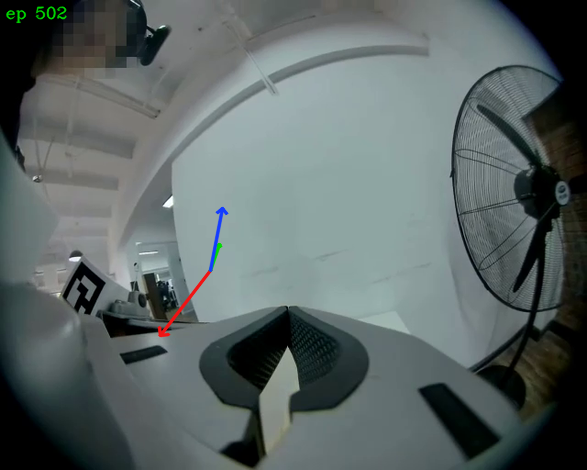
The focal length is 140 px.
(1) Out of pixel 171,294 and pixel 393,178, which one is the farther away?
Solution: Pixel 171,294.
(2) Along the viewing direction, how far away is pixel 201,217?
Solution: ~30.9 inches.
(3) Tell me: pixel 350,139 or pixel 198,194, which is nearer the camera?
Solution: Pixel 350,139.
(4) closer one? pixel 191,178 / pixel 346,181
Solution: Pixel 346,181.
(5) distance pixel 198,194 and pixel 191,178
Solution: ~7.0 inches.
